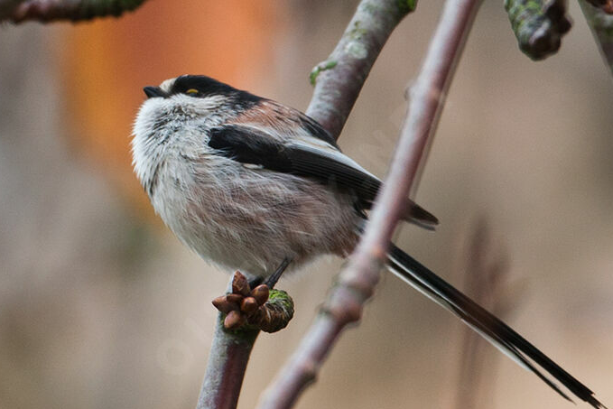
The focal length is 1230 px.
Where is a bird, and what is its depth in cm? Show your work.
Position in the image: (283, 199)
Opposite edges: (139, 111), (605, 407)
Span in pixels = √((605 - 139)² + (407 - 111)²) = 552 px
Actual span ≈ 13.0 cm
Distance from the camera = focal length · actual span / span in pixels = 1230 · 13.0 / 552 = 29.0 cm
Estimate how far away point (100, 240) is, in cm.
33.6
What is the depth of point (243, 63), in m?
0.322
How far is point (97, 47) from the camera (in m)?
0.325
